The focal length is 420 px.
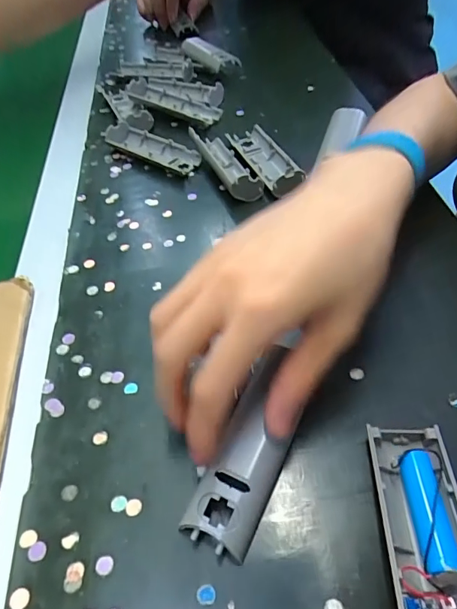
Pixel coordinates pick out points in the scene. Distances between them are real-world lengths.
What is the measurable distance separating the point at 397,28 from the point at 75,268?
721mm

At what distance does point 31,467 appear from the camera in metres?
0.233

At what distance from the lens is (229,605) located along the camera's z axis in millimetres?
183

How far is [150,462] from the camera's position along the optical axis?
225 millimetres

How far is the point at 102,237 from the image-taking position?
13.74 inches

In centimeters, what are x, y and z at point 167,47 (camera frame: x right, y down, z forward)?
(-7.5, -32.0, 52.8)

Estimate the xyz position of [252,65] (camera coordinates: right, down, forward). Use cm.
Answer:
(2.7, -27.8, 49.2)

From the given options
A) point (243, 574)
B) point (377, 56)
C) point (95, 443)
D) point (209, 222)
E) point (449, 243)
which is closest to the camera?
point (243, 574)

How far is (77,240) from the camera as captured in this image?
0.349 meters

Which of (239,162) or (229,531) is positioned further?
(239,162)

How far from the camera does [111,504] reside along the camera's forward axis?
0.215 m

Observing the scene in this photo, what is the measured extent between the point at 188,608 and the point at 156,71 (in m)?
0.545

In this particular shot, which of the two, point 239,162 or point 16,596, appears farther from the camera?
point 239,162

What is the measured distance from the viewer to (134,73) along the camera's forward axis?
532mm

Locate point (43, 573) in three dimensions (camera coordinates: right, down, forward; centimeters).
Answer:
(-8.7, 12.5, 19.8)

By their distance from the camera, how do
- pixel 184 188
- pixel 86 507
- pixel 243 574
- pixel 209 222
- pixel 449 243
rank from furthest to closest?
pixel 184 188
pixel 209 222
pixel 449 243
pixel 86 507
pixel 243 574

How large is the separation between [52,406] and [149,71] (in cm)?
44.8

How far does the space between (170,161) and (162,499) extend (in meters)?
0.302

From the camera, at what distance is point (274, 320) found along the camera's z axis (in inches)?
6.86

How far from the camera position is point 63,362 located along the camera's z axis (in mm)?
272

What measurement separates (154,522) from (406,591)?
11.4 cm

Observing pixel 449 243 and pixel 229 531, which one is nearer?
pixel 229 531

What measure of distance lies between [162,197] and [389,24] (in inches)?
22.91
